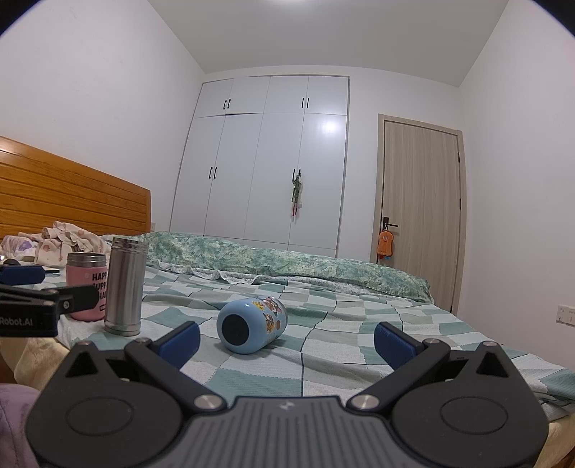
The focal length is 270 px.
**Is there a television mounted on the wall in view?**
No, there isn't.

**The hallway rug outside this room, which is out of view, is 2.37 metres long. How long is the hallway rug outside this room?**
The hallway rug is 2.37 metres long.

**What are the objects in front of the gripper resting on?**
A bed with a checked cover

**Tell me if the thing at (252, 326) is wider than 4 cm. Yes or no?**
Yes

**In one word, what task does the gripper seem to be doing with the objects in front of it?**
Grasping

